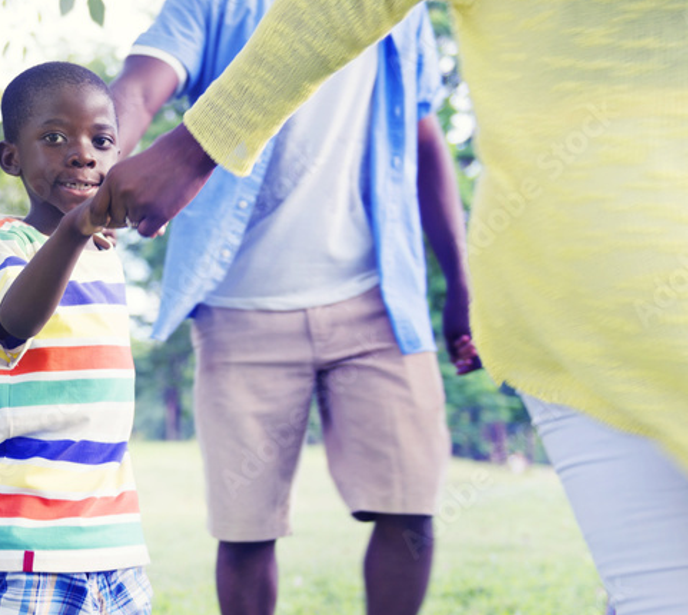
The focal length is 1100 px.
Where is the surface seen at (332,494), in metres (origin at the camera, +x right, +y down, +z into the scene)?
(-0.15, 2.42, 14.09)

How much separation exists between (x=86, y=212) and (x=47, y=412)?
1.61 ft

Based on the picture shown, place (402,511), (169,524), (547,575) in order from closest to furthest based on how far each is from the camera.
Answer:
(402,511), (547,575), (169,524)

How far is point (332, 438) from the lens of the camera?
2.87 metres

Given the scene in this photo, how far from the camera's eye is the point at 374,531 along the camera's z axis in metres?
2.83

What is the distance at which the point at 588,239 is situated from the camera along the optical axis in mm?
1208

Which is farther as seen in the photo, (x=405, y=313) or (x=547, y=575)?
(x=547, y=575)

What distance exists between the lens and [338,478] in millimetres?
2828

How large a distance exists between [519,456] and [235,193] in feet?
52.9

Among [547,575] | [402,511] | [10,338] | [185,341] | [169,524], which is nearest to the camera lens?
[10,338]

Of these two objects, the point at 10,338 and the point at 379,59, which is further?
the point at 379,59

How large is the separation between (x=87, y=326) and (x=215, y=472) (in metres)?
0.94

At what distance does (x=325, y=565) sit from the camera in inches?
312

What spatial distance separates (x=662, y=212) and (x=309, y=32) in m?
0.51

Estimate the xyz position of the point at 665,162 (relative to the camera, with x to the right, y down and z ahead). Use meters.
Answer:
(0.34, -0.15, 1.17)

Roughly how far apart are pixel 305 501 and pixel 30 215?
11.8 m

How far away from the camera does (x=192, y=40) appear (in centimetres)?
270

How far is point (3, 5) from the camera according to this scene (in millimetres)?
5556

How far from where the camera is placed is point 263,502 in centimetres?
282

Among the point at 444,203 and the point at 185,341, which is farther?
the point at 185,341

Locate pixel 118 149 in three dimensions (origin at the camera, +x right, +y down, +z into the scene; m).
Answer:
(-0.44, -0.31, 2.19)

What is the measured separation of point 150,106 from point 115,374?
745mm

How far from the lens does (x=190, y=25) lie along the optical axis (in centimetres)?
271
